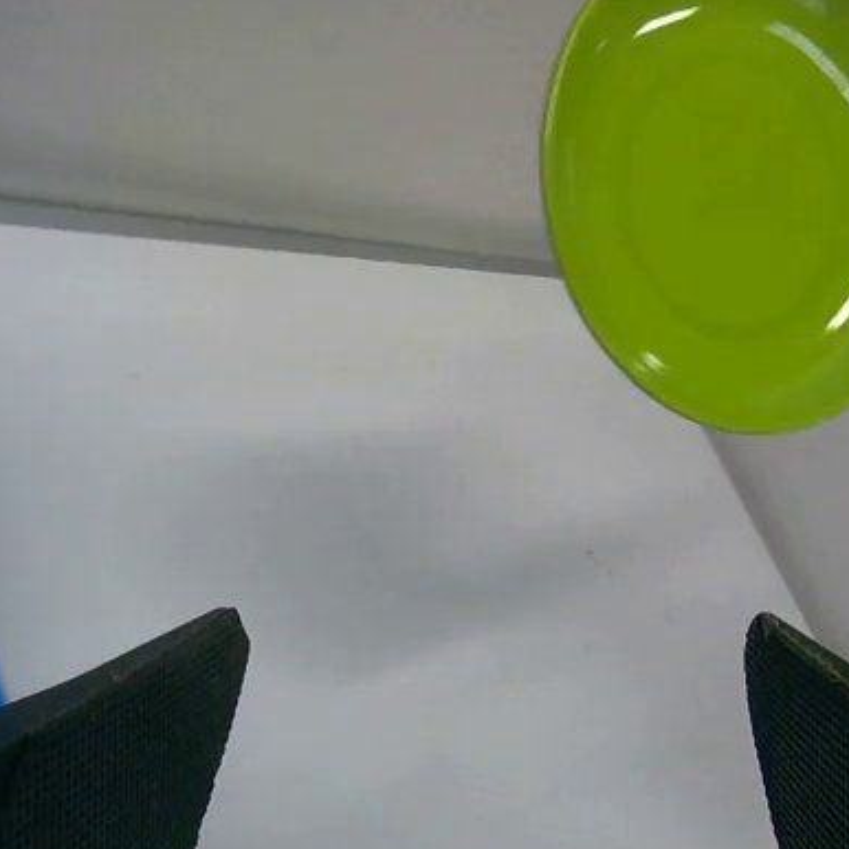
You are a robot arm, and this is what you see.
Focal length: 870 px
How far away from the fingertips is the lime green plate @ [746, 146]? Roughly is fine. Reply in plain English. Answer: Straight-line range from the fingertips to the lime green plate @ [746, 146]: 21 centimetres.
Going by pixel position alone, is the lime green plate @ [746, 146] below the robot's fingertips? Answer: No.
